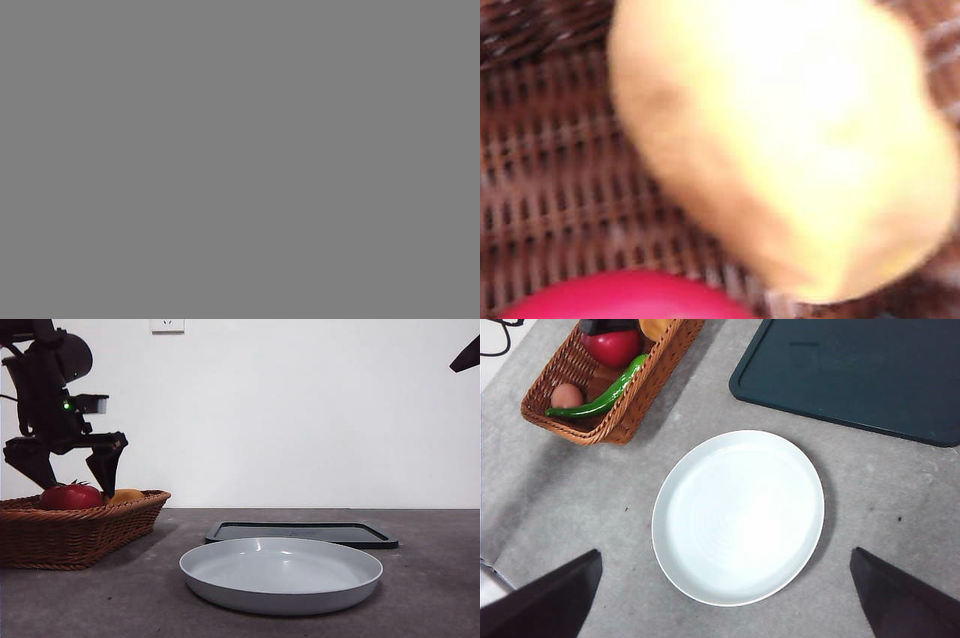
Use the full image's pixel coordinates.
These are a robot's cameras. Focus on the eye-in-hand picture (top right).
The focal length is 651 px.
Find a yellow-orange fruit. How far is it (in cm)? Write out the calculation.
Location: (780, 92)
Edges: (677, 201), (890, 11)
Size in the image = √((890 − 677)² + (201 − 11)²) = 285 px
Real size ≈ 6.4 cm
Distance = focal length × real size ÷ size in the image = 651 × 6.4 ÷ 285 = 14.6 cm
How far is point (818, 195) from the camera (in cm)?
13.4
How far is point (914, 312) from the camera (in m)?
0.180
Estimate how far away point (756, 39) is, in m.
0.134
